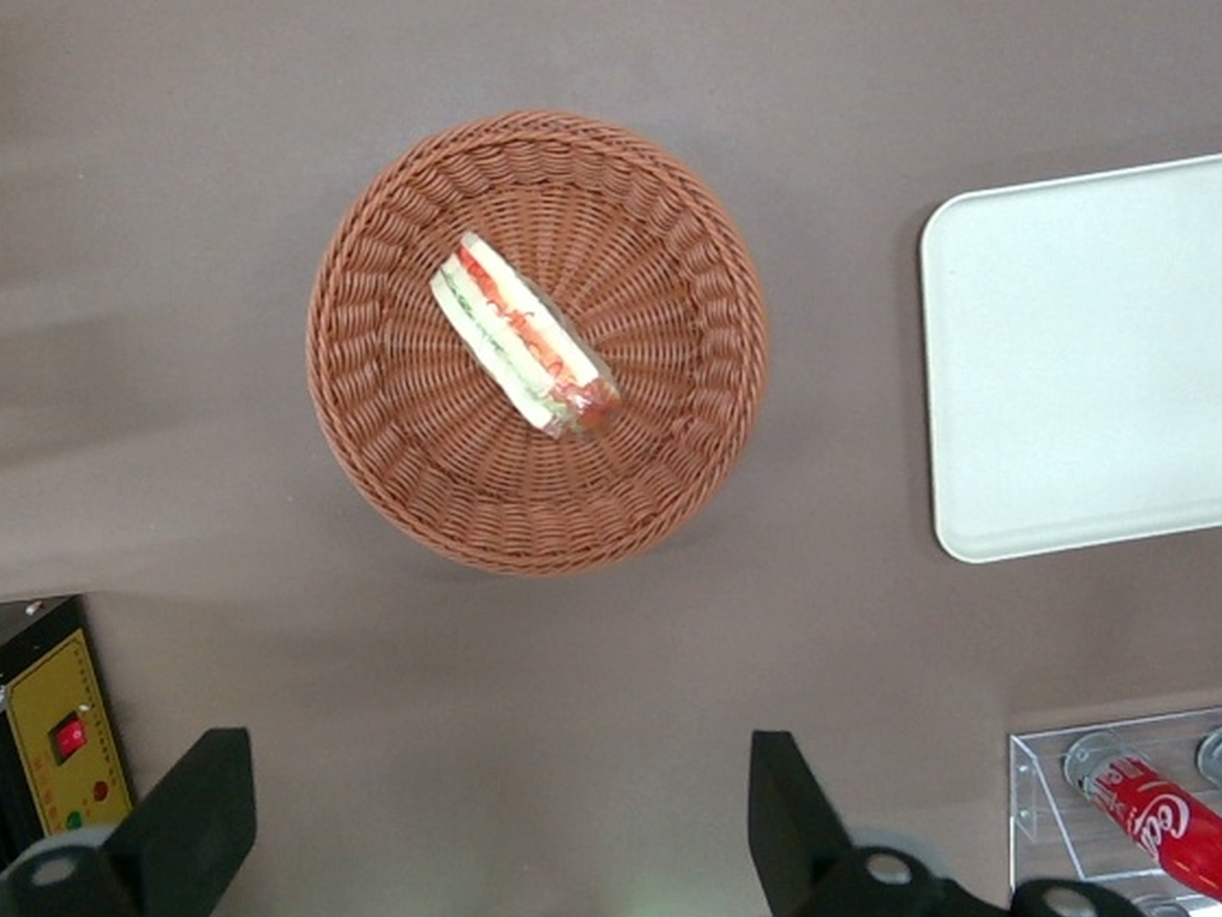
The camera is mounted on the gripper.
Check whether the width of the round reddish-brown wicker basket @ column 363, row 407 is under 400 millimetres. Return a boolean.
True
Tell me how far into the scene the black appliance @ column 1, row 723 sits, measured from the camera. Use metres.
~0.519 metres.
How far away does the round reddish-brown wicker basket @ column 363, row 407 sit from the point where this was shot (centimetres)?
~56.5 centimetres.
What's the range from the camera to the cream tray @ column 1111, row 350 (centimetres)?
~59.9 centimetres.
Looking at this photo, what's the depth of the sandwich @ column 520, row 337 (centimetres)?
~49.0 centimetres.
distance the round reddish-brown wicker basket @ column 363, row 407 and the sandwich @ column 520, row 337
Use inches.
~5.4 inches.
